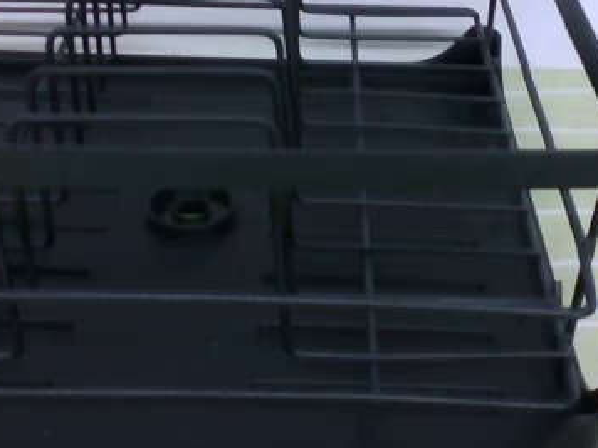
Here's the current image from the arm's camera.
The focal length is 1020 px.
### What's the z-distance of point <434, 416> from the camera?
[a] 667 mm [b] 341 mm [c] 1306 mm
b

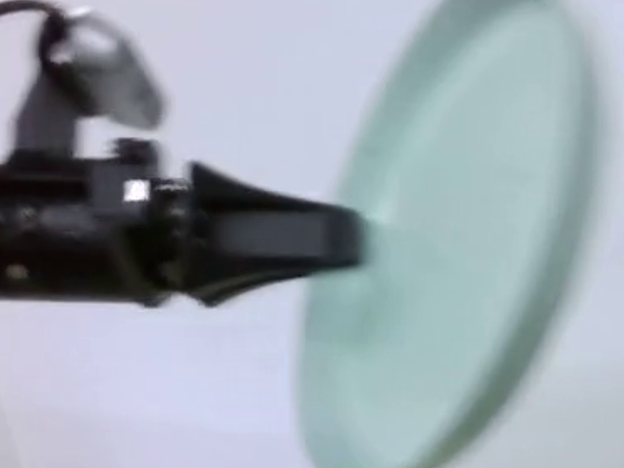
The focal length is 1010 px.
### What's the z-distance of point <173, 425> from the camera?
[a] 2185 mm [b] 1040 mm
b

